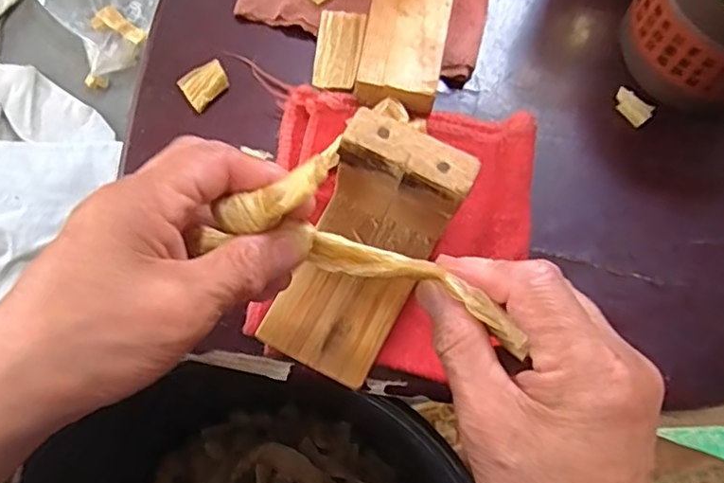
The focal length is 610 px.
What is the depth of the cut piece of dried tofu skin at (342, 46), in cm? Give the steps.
Edge pixels: (344, 12), (331, 90)
Real span ≈ 4.7 cm
Span in pixels = sqrt((344 - 331)^2 + (90 - 12)^2) = 79 px
Depth = focal length * real span / span in pixels = 610 * 4.7 / 79 = 36.3 cm
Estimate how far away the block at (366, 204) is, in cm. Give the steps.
Edge pixels: (422, 132), (303, 366)
Real span ≈ 12.4 cm
Span in pixels = sqrt((422 - 303)^2 + (366 - 132)^2) = 263 px
Depth = focal length * real span / span in pixels = 610 * 12.4 / 263 = 28.8 cm
